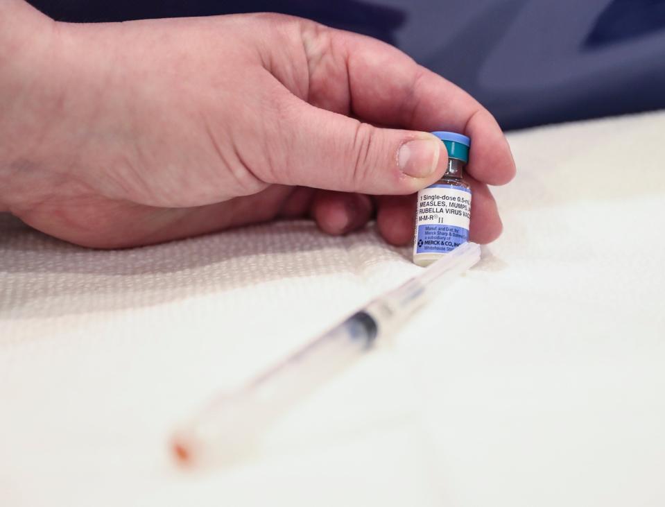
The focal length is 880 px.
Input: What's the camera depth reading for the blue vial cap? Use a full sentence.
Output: The blue vial cap lies at roughly 27 centimetres from the camera.
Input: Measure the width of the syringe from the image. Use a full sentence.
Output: Edge to edge, the syringe spans 1 centimetre.
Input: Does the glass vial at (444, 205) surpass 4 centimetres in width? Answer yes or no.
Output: no
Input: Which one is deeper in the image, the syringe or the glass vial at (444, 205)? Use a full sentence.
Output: Given the glass vial at (444, 205) and the syringe, the farther one from the lens is the glass vial.
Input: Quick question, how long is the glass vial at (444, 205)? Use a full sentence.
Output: The overall length of the glass vial at (444, 205) works out to 4 centimetres.
